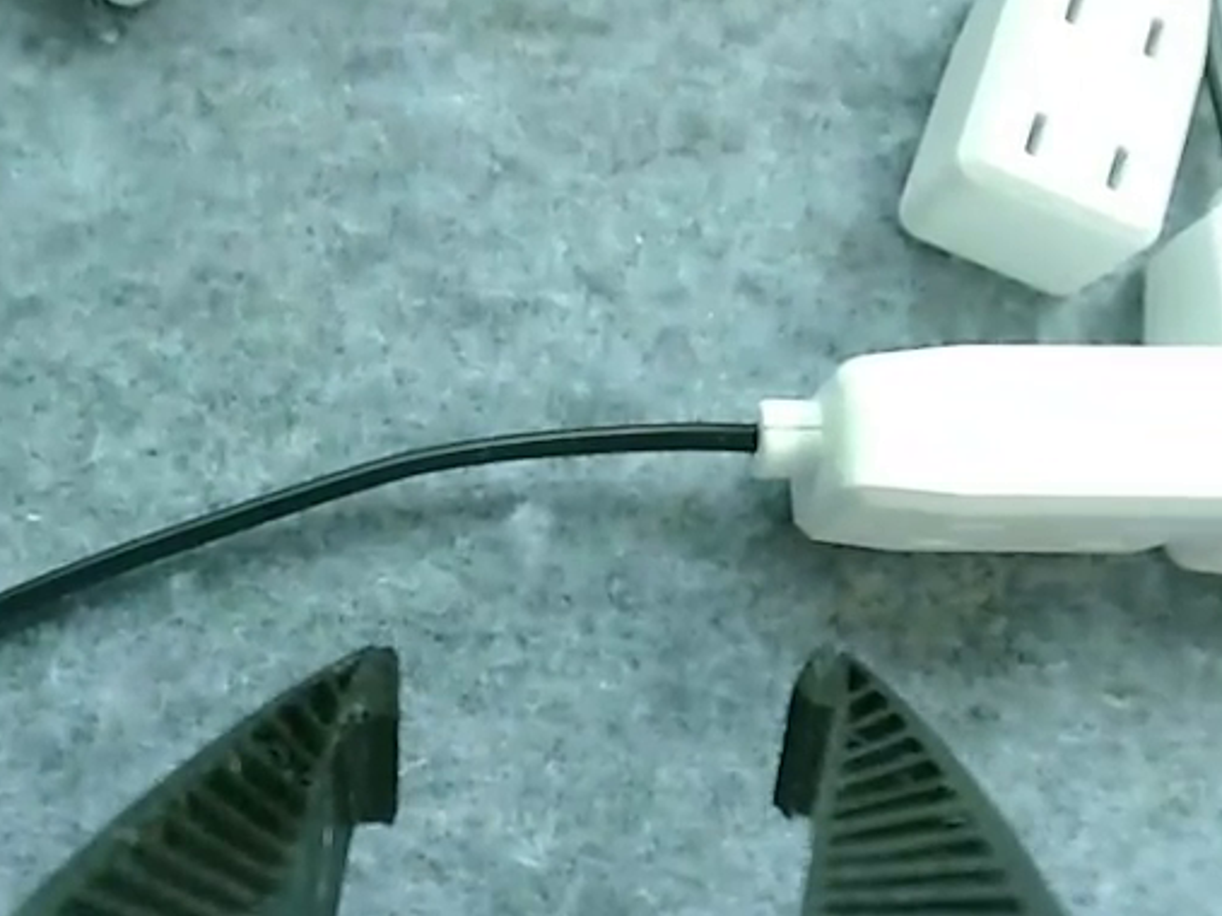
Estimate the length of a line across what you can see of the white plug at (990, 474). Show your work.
Physical span ≈ 2.7 cm
Edges: (989, 550), (994, 345)
Span in pixels = √((994 - 989)² + (550 - 345)²) = 205 px
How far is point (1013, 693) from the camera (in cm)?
14.8
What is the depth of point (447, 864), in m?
0.14
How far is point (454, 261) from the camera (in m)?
0.16
